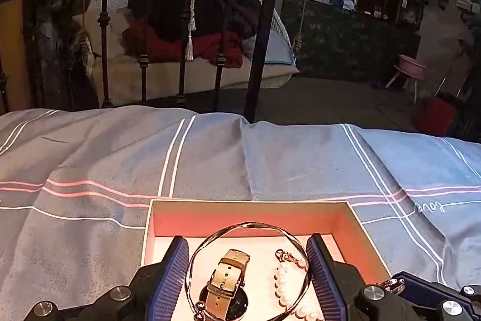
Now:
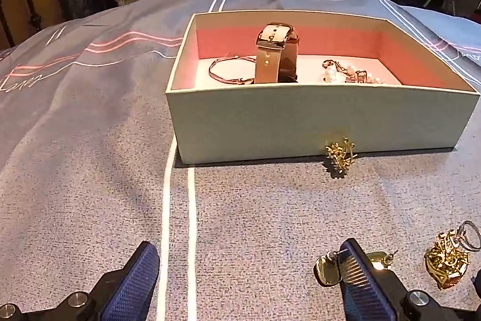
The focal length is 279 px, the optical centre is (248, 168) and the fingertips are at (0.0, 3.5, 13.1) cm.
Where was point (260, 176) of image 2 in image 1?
out of view
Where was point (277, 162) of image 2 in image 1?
out of view
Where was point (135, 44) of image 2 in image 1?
[92, 200]
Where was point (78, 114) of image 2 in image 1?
[43, 291]
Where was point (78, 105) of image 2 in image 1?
[41, 277]
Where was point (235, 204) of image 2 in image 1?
out of view
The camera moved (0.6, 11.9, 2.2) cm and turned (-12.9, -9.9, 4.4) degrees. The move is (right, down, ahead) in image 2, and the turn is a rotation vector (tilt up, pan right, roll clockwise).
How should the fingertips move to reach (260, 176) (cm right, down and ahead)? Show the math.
In image 1: out of view, so can't triangulate
Estimated depth ≈ 15.1 cm
Right of the camera = (x - centre x) · depth / focal length = (260 - 248) · 15.1 / 279 = 0.6 cm
Down from the camera = (y - centre y) · depth / focal length = (176 - 168) · 15.1 / 279 = 0.4 cm
From the fingertips = (right, down, depth) - fingertips = (0.6, 0.4, 15.1) - (0.0, 3.5, 13.1) = (0.6, -3.1, 2.0) cm
Between the fingers? no
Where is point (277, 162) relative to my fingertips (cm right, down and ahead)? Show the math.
In image 1: out of view, so can't triangulate
Estimated depth ≈ 15.9 cm
Right of the camera = (x - centre x) · depth / focal length = (277 - 248) · 15.9 / 279 = 1.7 cm
Down from the camera = (y - centre y) · depth / focal length = (162 - 168) · 15.9 / 279 = -0.3 cm
From the fingertips = (right, down, depth) - fingertips = (1.7, -0.3, 15.9) - (0.0, 3.5, 13.1) = (1.7, -3.8, 2.8) cm
Between the fingers? no
